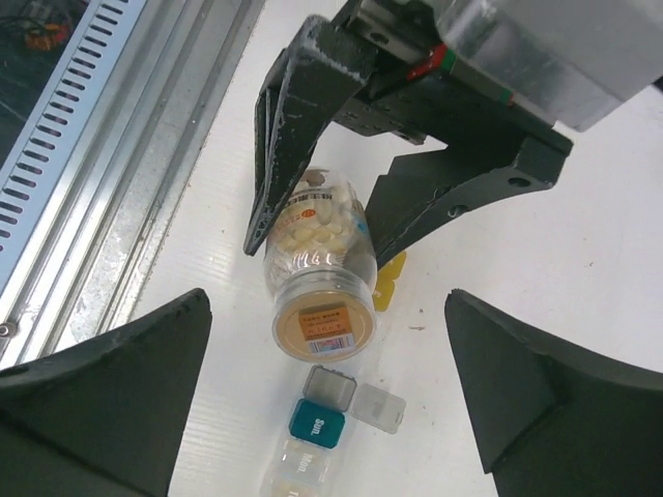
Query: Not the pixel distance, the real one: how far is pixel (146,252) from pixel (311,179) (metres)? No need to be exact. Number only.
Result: 0.19
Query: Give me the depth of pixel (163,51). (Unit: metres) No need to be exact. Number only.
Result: 0.35
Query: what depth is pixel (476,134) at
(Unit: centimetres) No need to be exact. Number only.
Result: 15
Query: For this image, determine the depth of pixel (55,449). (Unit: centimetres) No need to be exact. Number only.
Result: 7
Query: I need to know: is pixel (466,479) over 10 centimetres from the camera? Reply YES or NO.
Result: YES
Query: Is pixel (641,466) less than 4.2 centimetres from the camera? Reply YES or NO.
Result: NO
